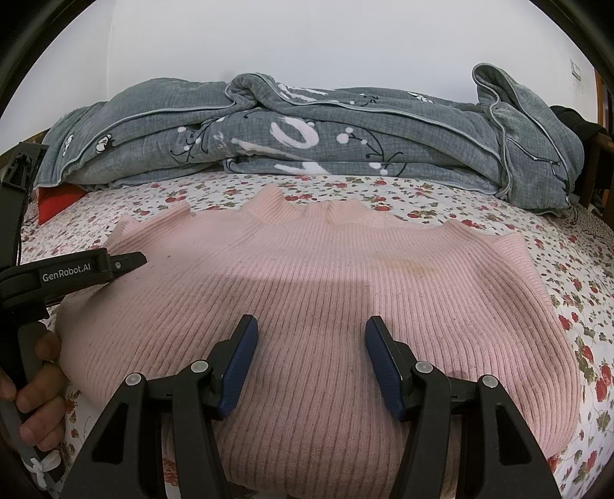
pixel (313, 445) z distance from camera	6.8 cm.
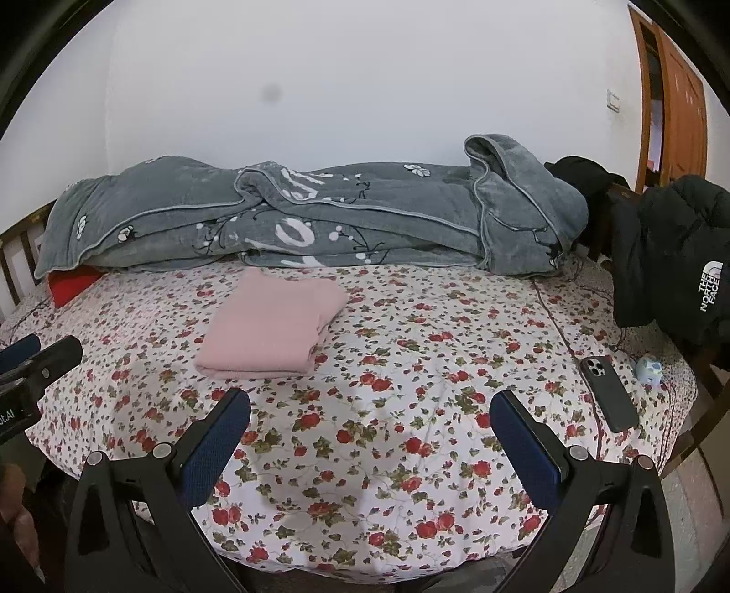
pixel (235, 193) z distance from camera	64.4 cm.
